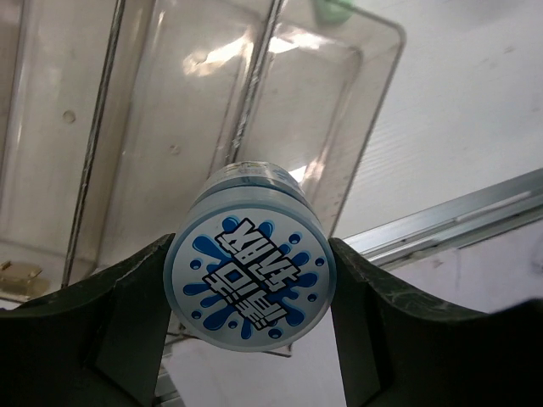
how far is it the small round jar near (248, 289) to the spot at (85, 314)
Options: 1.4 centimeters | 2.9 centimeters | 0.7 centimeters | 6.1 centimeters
6.1 centimeters
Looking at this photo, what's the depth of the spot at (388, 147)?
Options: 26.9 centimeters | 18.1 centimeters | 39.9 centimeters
26.9 centimeters
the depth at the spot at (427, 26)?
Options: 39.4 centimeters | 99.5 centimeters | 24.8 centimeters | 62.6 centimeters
24.8 centimeters
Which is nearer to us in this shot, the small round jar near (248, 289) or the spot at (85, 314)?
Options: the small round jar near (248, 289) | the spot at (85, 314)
the spot at (85, 314)
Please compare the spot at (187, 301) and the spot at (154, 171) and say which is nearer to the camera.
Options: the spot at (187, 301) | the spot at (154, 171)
the spot at (187, 301)
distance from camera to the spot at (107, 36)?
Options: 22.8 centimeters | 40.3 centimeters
22.8 centimeters
